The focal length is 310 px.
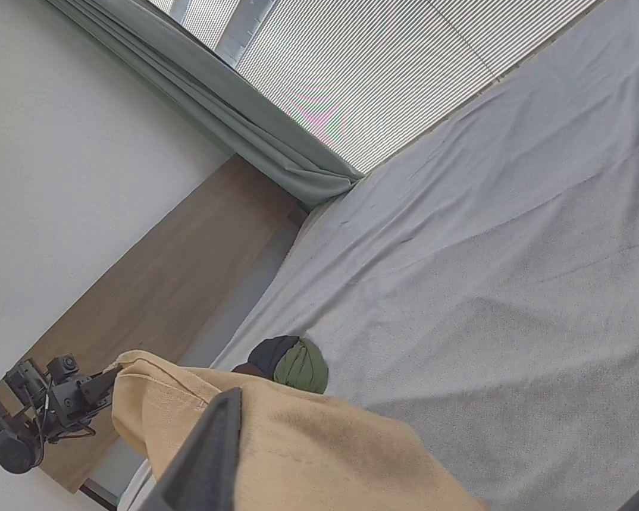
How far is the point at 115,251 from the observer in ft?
3.122

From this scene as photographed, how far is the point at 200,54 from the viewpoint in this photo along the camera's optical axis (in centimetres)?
110.0

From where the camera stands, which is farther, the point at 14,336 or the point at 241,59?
the point at 241,59

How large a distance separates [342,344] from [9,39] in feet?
6.704

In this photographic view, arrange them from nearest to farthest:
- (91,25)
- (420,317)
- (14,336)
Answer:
(420,317) < (14,336) < (91,25)

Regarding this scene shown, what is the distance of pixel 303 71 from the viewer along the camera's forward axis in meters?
1.159

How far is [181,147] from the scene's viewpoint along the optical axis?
1302 mm

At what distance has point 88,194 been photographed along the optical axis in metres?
0.948

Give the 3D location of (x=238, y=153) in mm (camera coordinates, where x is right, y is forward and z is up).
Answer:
(-385, 1436, 503)

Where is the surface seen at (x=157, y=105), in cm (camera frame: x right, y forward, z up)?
(-78.8, 130.1, 76.1)

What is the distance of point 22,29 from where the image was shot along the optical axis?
877mm

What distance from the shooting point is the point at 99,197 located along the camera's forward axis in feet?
3.195

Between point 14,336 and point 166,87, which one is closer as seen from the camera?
point 14,336

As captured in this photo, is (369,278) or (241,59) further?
(241,59)

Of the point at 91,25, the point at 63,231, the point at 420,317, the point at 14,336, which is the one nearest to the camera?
the point at 420,317

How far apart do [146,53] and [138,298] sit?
113.4 cm

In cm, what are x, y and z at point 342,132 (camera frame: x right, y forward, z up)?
(11.3, 129.4, 52.3)

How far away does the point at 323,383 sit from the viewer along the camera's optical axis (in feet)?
1.765

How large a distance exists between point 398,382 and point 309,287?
49.1cm

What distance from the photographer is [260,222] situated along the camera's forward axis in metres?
1.368

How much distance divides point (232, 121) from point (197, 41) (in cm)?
44.3

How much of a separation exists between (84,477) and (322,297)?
2.913 feet

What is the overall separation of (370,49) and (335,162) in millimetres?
485
